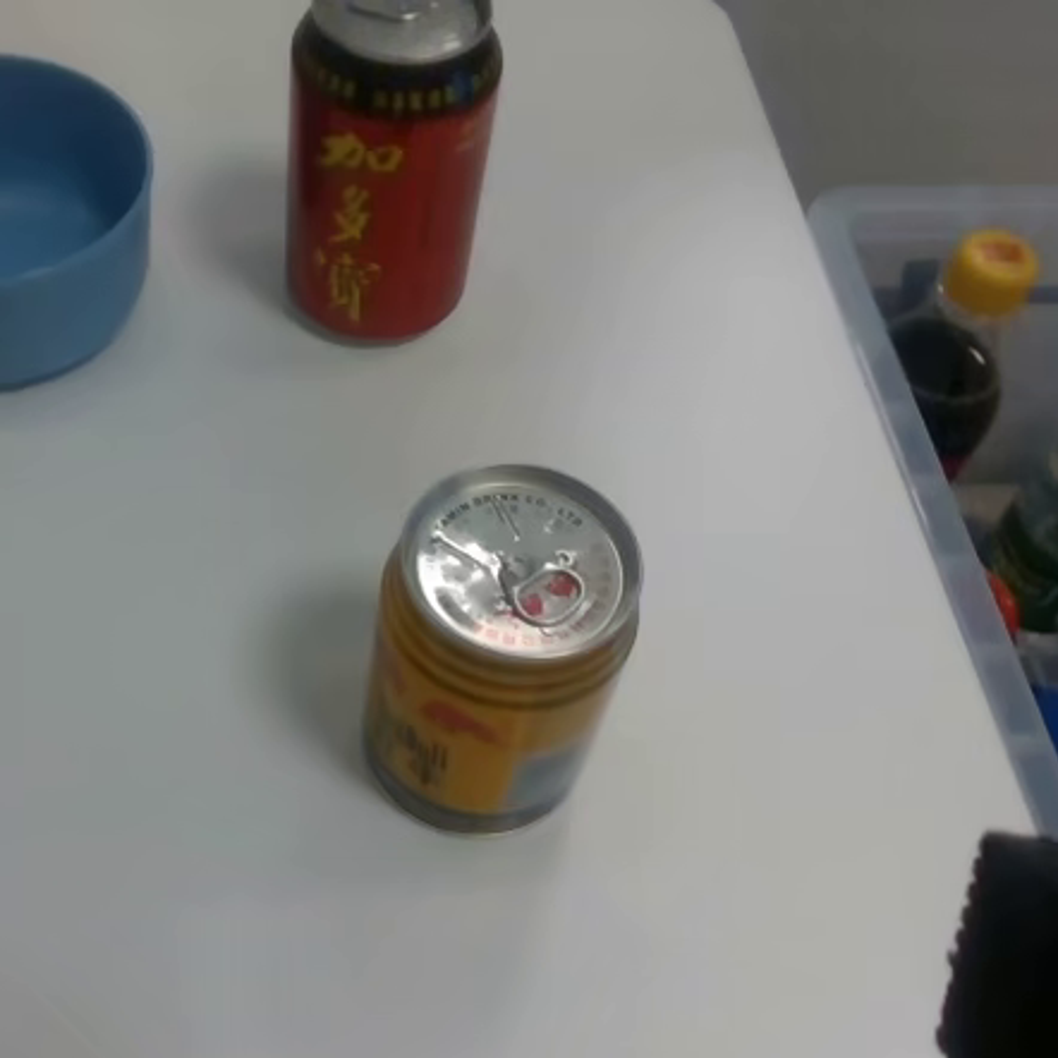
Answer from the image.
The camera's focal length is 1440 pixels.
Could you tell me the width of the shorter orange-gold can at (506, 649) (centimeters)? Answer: 6.2 cm
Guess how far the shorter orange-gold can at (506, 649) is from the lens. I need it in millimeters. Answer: 333 mm
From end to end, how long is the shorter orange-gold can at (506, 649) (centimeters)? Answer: 10.2 cm
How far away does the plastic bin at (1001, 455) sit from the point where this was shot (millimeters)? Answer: 676 mm
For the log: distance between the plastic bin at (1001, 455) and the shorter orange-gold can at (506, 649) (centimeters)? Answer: 44.4 cm
